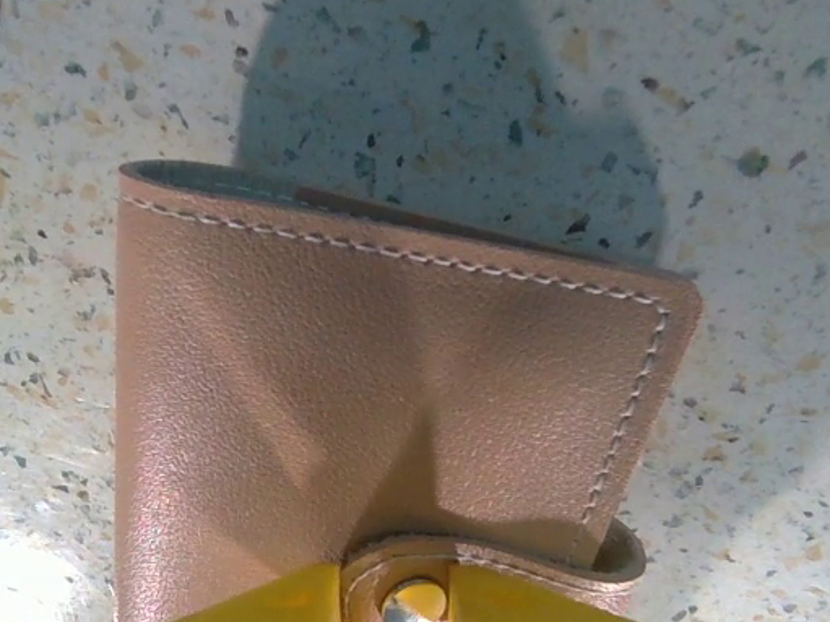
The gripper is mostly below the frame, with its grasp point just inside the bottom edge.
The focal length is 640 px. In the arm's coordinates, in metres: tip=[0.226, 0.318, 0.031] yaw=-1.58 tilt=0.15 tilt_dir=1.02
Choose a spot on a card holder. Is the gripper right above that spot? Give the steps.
Card holder: pixel (385, 421)
Going straight down, the gripper lands at: (396, 598)
Error right in the picture ≈ -0.001 m
Error up in the picture ≈ 0.030 m
Picture right, in the arm's axes = (cos(yaw), sin(yaw)) = (cos(-1.58), sin(-1.58)) = (-0.009, -1.000)
Picture up, in the arm's axes = (-sin(yaw), cos(yaw)) = (1.000, -0.009)
Move = error right × picture right + error up × picture up = -0.001 × (-0.009, -1.000) + 0.030 × (1.000, -0.009) = (0.030, 0.001) m
Target = tip + move = (0.226, 0.318) + (0.030, 0.001) = (0.256, 0.319) m
Distance to move = √(0.030² + 0.001²) = 0.030 m
Lined up (within 0.02 m)? 0.030 ≥ 0.02, so no
